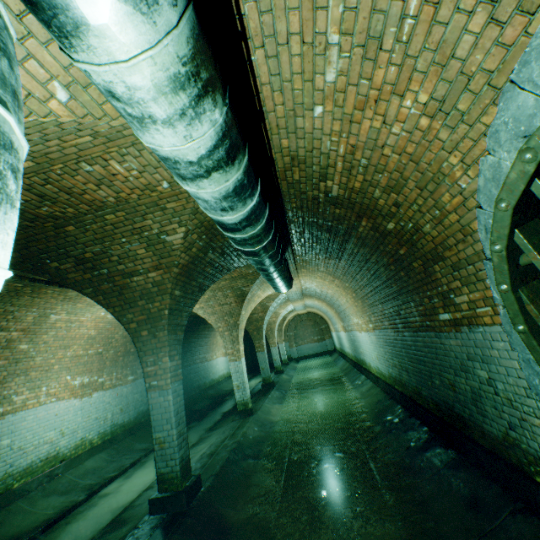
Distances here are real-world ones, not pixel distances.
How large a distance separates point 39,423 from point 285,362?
18525mm

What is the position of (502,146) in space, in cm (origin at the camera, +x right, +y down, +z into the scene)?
(146, -77, 169)

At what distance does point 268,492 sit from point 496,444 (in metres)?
3.70

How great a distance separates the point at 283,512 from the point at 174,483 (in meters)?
1.86

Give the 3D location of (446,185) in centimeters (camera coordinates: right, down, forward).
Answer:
(169, -81, 257)

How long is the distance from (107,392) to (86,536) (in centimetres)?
536

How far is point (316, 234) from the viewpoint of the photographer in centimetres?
579

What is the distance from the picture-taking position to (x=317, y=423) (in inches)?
330

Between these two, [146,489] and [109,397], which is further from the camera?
[109,397]

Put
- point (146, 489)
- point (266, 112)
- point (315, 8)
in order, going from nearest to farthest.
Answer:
point (315, 8), point (266, 112), point (146, 489)

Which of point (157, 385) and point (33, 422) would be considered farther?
point (33, 422)

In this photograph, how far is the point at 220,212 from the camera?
242cm

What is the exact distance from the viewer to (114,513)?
18.5ft

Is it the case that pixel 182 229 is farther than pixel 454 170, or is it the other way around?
pixel 182 229

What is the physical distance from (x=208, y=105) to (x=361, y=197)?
2.82m

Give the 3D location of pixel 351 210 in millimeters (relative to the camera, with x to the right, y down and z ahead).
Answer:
(1279, -935, 4242)

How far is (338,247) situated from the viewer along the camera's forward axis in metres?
6.11

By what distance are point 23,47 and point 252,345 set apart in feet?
96.7

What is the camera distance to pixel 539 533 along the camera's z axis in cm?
257

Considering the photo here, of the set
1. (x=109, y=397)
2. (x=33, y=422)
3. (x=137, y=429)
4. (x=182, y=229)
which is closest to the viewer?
(x=182, y=229)

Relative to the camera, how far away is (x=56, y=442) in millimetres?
7578

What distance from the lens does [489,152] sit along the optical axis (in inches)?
71.2

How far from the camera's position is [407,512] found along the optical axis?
3.63 m
